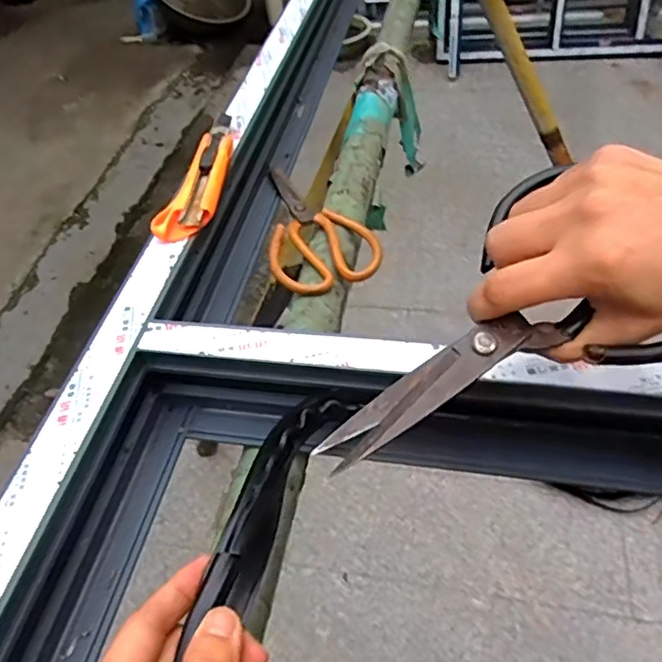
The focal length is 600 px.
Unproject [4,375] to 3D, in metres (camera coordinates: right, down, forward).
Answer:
(-1.057, 0.145, 1.947)

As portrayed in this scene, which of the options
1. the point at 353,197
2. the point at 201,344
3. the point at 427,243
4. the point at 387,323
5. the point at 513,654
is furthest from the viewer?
the point at 427,243

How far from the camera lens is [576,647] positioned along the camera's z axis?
50.72 inches

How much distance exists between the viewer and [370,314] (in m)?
1.988

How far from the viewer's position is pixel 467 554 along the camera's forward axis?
1422 millimetres

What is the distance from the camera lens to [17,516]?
0.338 meters

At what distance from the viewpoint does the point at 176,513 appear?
1.603m

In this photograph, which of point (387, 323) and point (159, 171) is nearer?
point (387, 323)

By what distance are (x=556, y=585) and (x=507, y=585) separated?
107 millimetres

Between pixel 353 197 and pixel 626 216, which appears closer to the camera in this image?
pixel 626 216

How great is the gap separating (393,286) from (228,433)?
161.5 cm

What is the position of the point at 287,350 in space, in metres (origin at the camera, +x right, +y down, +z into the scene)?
(-0.029, 0.013, 0.397)

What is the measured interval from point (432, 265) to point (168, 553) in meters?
1.242

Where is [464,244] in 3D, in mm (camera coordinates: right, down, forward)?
(485, -314, 2194)

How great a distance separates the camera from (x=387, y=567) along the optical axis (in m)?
1.430

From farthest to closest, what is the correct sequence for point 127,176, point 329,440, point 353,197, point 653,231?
point 127,176
point 353,197
point 329,440
point 653,231

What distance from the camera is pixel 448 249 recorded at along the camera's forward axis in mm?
2174

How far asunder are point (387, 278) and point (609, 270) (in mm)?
1766

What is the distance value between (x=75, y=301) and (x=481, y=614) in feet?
5.534

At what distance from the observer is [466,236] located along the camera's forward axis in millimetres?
2216

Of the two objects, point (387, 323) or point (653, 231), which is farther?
point (387, 323)

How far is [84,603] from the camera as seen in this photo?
366 mm

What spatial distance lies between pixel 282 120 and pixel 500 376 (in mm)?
456
